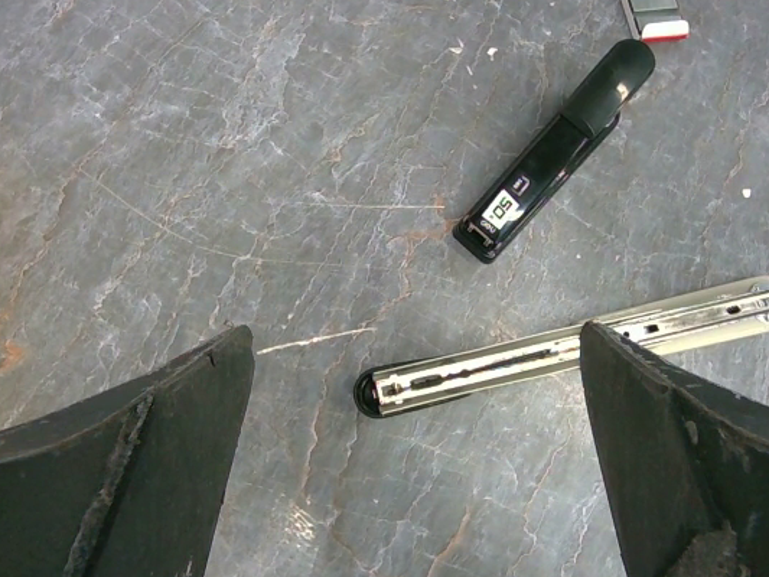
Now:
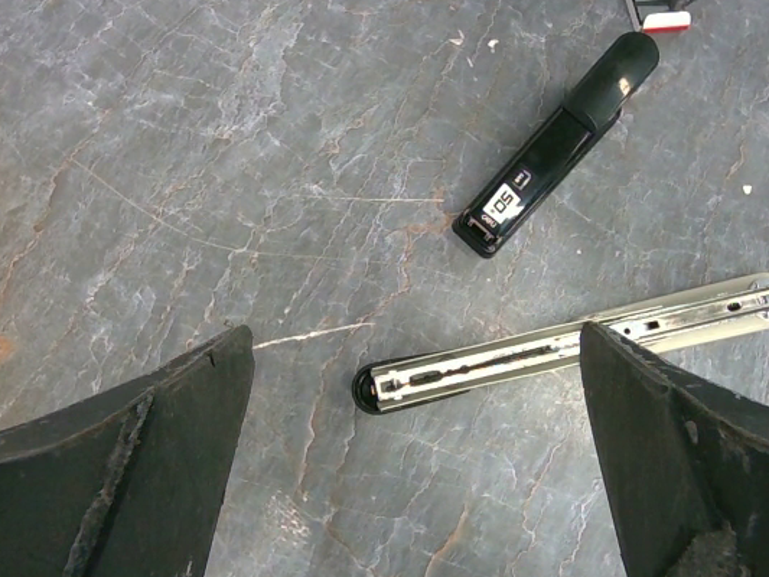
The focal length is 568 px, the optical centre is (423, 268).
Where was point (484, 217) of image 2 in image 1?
[483, 222]
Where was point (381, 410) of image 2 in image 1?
[383, 414]
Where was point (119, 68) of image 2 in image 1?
[125, 80]
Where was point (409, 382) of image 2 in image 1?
[410, 387]
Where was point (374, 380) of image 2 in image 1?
[375, 384]
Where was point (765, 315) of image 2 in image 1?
[765, 318]
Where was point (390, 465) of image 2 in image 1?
[392, 468]
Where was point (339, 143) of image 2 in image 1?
[341, 151]
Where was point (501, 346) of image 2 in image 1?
[501, 351]
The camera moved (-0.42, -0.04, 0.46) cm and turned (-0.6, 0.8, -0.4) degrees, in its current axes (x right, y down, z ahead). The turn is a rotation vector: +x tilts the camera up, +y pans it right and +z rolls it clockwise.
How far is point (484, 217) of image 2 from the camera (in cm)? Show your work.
In image 1: (483, 222)
Lens distortion: small
Without the rotation = (483, 222) rotated by (0.6, -0.8, 0.4) degrees = (475, 216)
Parallax in x = 475 − 484 = -9 px, too small to triangulate
Estimated depth ≈ 32.1 cm
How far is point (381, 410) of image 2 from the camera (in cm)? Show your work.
In image 1: (383, 414)
Lens distortion: small
Without the rotation = (383, 414) rotated by (0.6, -0.8, 0.4) degrees = (374, 408)
Parallax in x = 374 − 381 = -7 px, too small to triangulate
Estimated depth ≈ 29.7 cm
